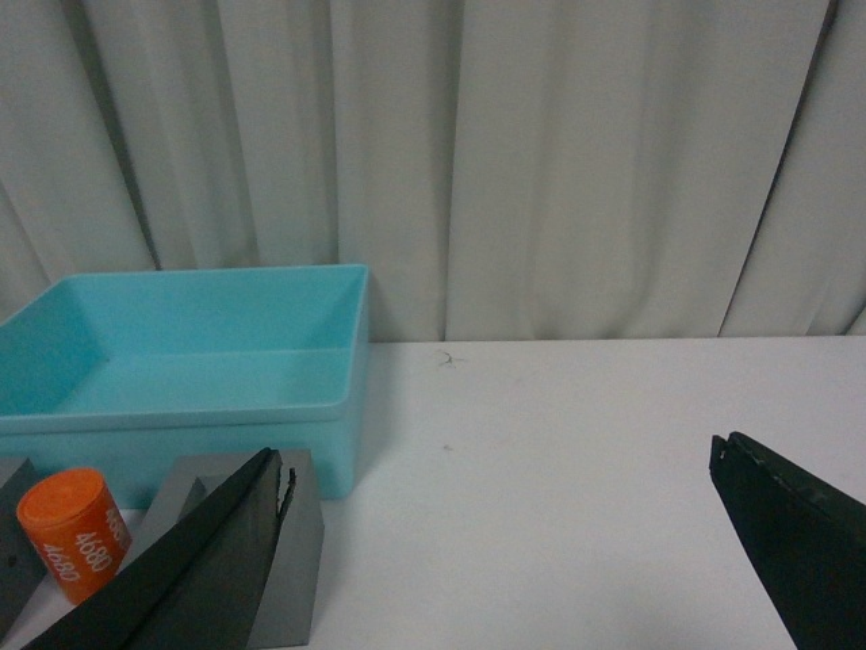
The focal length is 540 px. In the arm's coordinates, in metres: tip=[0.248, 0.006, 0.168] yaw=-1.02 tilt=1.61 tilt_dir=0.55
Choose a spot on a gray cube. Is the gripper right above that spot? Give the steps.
Gray cube: at (284, 619)
Going straight down, the gripper lands: below the image
Error right in the image ≈ -0.097 m
Error up in the image ≈ 0.116 m
Image right, in the arm's axes = (cos(yaw), sin(yaw)) = (cos(-1.02), sin(-1.02)) = (0.523, -0.852)
Image up, in the arm's axes = (-sin(yaw), cos(yaw)) = (0.852, 0.523)
Move = error right × image right + error up × image up = -0.097 × (0.523, -0.852) + 0.116 × (0.852, 0.523) = (0.048, 0.143) m
New position = tip + move = (0.248, 0.006) + (0.048, 0.143) = (0.296, 0.149) m
Distance to move = √(0.048² + 0.143²) = 0.151 m
Lined up (within 0.02 m)? 0.151 ≥ 0.02, so no
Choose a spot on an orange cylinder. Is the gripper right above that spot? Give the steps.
Orange cylinder: at (73, 524)
Going straight down, the gripper lands: below the image
Error right in the image ≈ -0.224 m
Error up in the image ≈ 0.148 m
Image right, in the arm's axes = (cos(yaw), sin(yaw)) = (cos(-1.02), sin(-1.02)) = (0.523, -0.852)
Image up, in the arm's axes = (-sin(yaw), cos(yaw)) = (0.852, 0.523)
Move = error right × image right + error up × image up = -0.224 × (0.523, -0.852) + 0.148 × (0.852, 0.523) = (0.009, 0.268) m
New position = tip + move = (0.248, 0.006) + (0.009, 0.268) = (0.257, 0.274) m
Distance to move = √(0.009² + 0.268²) = 0.268 m
Lined up (within 0.02 m)? 0.268 ≥ 0.02, so no
